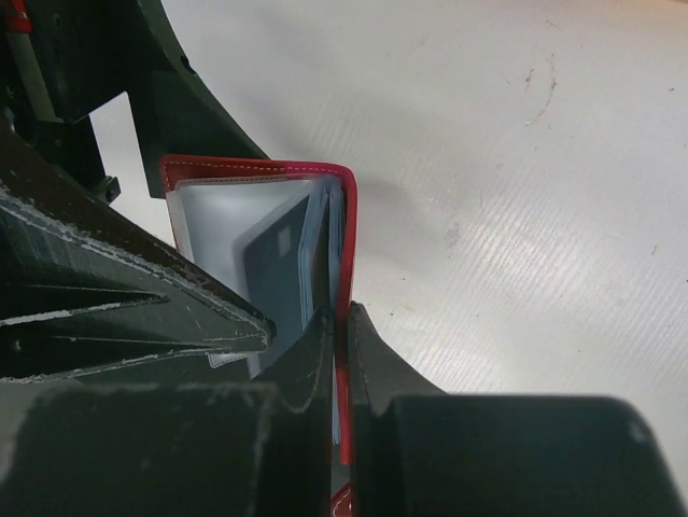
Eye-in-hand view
What is the depth value of pixel (536,248)? Answer: approximately 29.5 centimetres
What's the distance to the card holder near (258,172) from the camera position? If something is missing from the image, reply "N/A". Answer: approximately 19.0 centimetres
